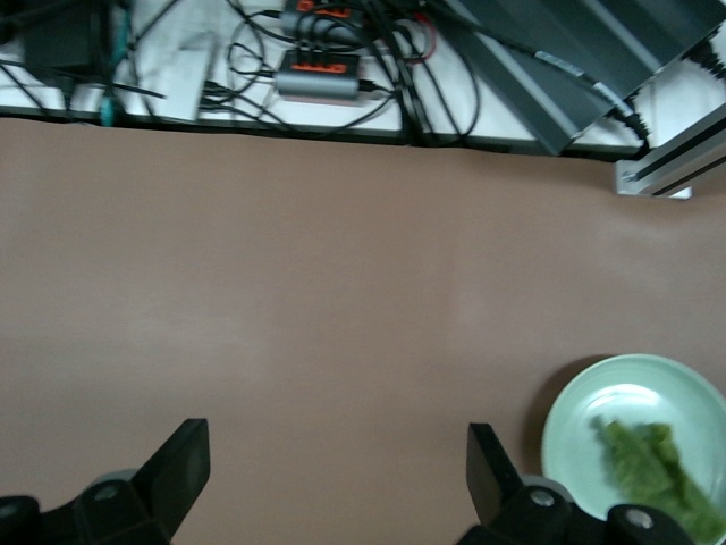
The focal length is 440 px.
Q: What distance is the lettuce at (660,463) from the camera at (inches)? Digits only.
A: 17
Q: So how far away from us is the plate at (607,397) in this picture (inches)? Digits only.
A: 17
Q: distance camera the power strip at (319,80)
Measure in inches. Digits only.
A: 19
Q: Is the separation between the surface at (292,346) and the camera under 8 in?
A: No
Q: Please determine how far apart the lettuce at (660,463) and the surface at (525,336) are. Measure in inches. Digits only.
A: 7
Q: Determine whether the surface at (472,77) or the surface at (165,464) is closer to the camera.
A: surface at (165,464)
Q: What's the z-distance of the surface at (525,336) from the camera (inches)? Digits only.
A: 18
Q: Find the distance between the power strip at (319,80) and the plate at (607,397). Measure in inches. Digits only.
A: 18
